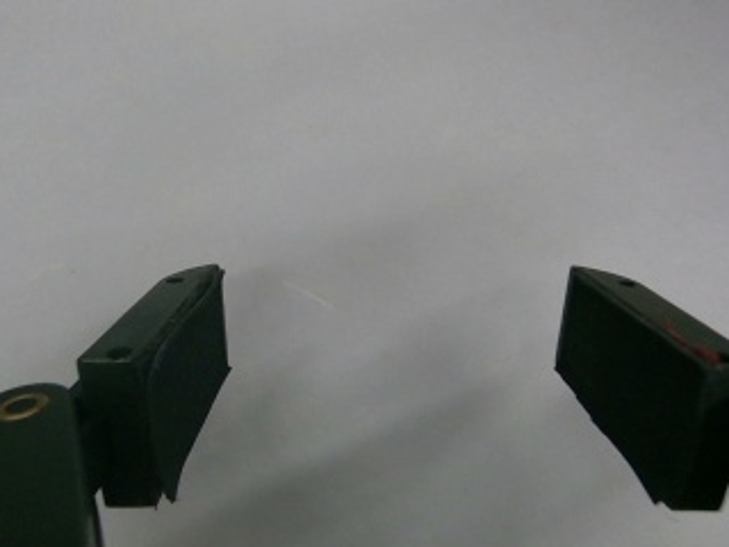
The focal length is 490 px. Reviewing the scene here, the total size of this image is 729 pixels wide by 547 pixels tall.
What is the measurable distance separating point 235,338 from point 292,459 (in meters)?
0.032

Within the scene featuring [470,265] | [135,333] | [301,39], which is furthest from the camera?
[301,39]

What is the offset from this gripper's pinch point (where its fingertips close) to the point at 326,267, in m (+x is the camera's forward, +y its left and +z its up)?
(0.018, 0.016, 0.008)

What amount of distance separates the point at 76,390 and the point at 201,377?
2.1 cm

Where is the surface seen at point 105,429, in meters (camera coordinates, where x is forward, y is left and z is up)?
(0.064, 0.034, -0.021)

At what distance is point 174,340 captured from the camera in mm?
71

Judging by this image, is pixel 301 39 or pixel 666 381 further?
pixel 301 39

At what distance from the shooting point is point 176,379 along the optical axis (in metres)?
0.072

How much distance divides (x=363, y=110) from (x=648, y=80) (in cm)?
10.2

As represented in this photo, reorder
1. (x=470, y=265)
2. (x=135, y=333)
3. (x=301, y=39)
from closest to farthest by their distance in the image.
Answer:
(x=135, y=333), (x=470, y=265), (x=301, y=39)

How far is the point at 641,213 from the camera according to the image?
0.493 feet

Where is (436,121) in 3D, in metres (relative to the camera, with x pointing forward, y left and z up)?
(0.156, -0.022, 0.048)

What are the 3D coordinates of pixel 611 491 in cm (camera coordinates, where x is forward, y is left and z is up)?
(11.6, -5.7, -5.0)

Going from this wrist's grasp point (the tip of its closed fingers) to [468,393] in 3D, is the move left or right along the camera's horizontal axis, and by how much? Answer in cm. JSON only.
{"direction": "right", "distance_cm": 1.9}

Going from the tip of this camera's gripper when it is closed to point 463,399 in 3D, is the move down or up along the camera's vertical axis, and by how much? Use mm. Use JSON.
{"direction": "down", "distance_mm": 24}

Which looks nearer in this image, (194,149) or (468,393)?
(468,393)

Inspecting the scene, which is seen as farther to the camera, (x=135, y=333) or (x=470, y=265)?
(x=470, y=265)

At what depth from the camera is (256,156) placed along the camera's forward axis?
0.469 ft

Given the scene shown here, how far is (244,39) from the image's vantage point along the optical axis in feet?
0.532

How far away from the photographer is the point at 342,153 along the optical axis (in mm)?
147

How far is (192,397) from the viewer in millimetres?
78

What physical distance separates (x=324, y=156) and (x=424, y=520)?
0.100 metres

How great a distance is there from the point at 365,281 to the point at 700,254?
9.9 cm

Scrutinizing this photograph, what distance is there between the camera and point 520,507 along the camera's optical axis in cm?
11.2

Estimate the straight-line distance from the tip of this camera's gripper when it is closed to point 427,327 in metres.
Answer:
0.019

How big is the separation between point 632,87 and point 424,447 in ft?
0.466

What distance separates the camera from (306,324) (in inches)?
4.88
